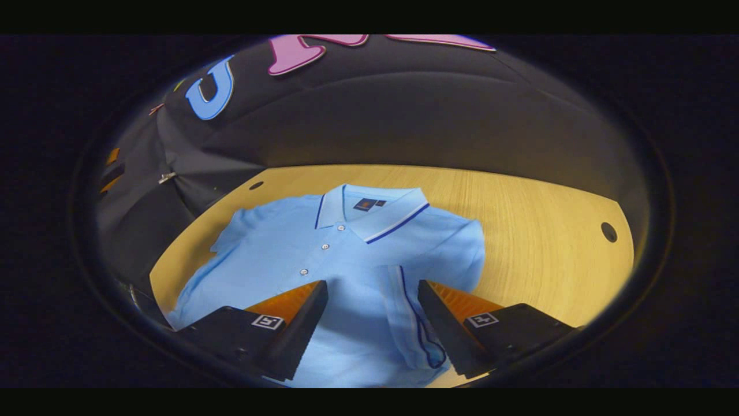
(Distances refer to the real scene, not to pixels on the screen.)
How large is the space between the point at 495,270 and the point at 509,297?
0.04 metres

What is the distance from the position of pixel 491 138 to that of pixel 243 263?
493 millimetres

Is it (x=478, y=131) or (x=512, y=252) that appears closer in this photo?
(x=512, y=252)

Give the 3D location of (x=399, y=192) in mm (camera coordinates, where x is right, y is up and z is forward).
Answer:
(50, 37, 300)

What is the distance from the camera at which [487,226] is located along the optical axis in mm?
212

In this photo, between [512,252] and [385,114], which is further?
[385,114]

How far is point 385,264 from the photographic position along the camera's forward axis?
20.1 centimetres

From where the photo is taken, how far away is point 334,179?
419 mm

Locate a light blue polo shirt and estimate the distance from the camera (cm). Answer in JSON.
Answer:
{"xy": [323, 260], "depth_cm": 22.7}

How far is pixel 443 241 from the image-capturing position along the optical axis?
20.6 centimetres

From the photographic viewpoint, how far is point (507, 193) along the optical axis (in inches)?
9.95

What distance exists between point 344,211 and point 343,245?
0.267 ft

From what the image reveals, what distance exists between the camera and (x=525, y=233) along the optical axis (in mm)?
182

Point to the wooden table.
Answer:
[536, 231]

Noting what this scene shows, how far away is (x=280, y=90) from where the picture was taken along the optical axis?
0.26 meters

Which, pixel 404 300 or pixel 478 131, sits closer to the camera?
pixel 404 300

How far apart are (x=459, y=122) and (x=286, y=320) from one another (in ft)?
1.13

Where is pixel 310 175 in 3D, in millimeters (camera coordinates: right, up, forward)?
(-163, 115, 474)

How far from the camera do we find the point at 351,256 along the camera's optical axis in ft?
0.73
